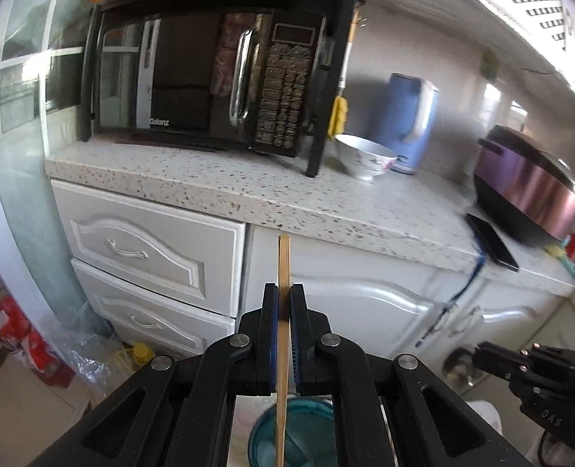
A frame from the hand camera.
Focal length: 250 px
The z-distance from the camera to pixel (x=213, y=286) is 41cm.
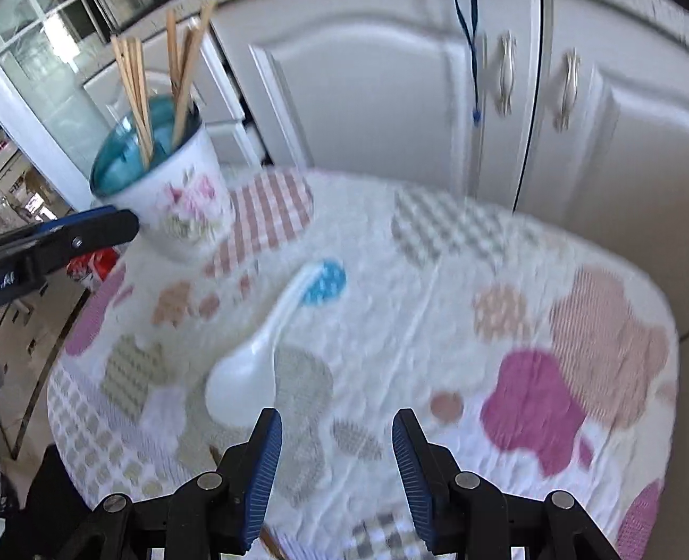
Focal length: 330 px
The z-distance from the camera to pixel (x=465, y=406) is 18cm.
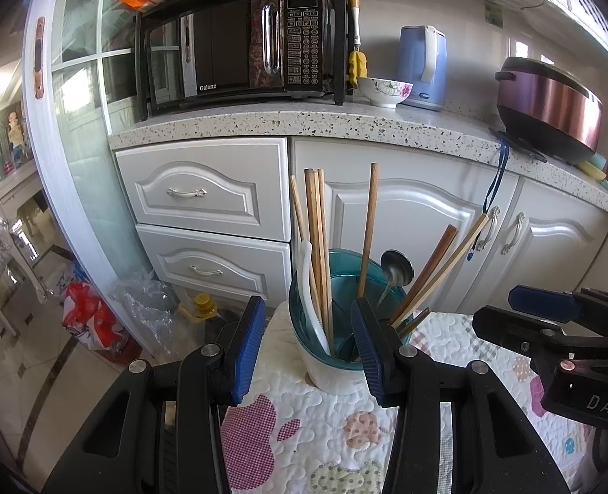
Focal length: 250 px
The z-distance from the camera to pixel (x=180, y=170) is 46cm.
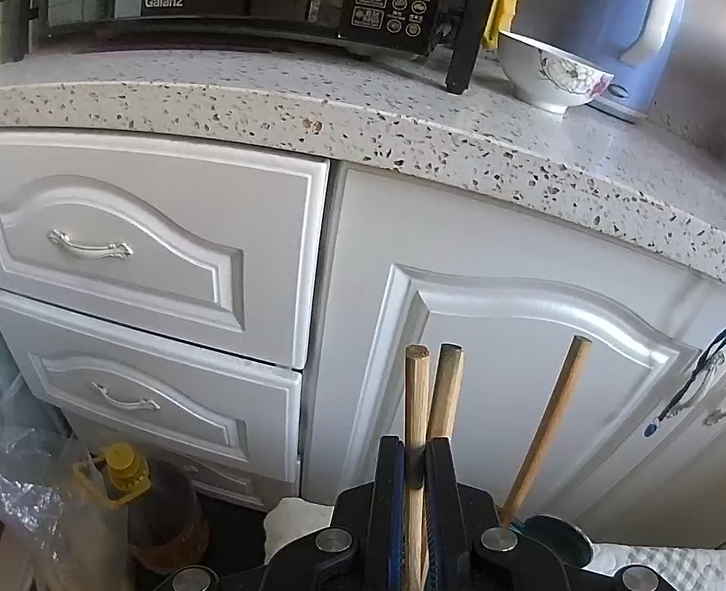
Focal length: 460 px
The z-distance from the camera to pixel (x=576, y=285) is 35cm.
